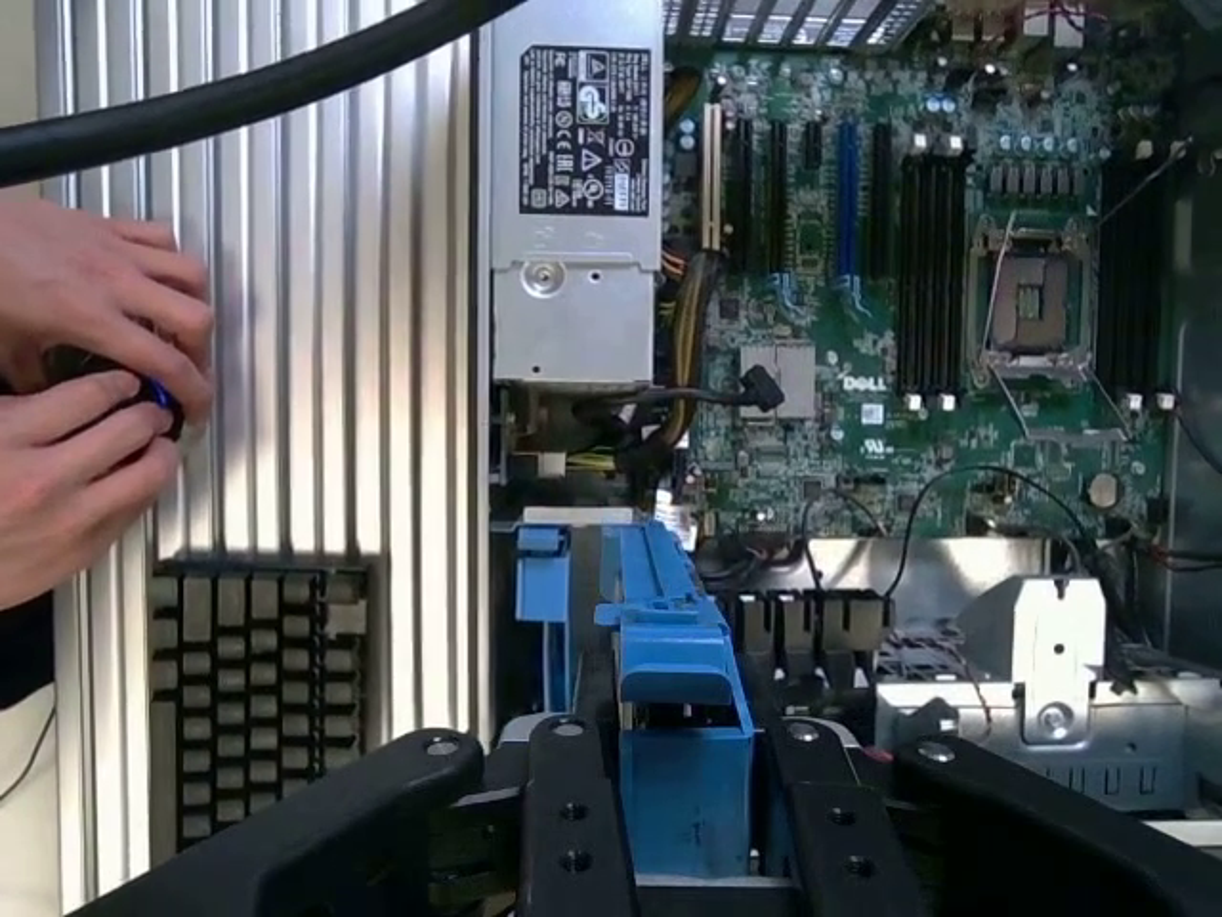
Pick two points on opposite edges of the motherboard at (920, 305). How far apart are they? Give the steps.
Real size ≈ 25.8 cm
Endpoints: (920, 54), (920, 488)
Size in the image = 488 - 54 = 434 px
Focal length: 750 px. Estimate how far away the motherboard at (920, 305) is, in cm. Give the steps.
Distance = focal length * real size / size in the image = 750 * 25.8 / 434 = 44.6 cm
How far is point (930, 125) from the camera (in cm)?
44.3
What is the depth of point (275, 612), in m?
0.426
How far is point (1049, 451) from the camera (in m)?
0.461
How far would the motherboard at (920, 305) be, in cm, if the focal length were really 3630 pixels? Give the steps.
Distance = focal length * real size / size in the image = 3630 * 25.8 / 434 = 215.8 cm
